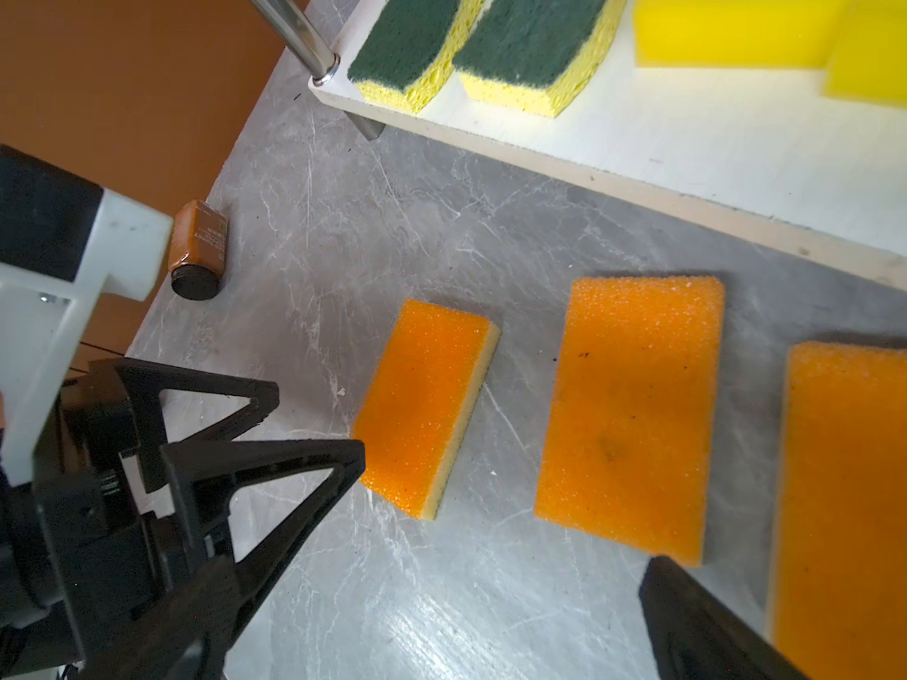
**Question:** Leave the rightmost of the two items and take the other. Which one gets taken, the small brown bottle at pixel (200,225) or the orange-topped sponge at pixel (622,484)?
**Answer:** The small brown bottle.

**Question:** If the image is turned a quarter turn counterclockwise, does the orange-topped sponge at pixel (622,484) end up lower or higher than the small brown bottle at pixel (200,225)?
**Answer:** Higher.

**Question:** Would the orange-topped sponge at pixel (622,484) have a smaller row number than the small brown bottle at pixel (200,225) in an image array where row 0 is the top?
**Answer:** No.

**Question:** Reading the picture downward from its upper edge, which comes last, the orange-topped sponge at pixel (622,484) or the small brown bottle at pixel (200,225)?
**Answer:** The orange-topped sponge.

